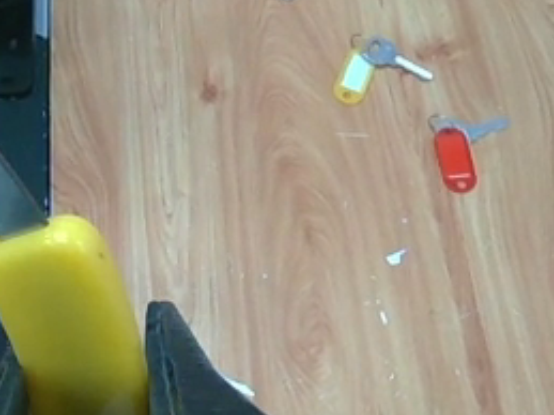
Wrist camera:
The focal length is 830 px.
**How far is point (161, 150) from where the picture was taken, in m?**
0.579 m

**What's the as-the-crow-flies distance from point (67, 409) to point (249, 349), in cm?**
44.0 cm

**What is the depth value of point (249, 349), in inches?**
20.8 in

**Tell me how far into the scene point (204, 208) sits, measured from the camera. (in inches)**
22.2 in

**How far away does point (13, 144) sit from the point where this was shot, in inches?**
22.3 in

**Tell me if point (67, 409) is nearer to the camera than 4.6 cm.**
No

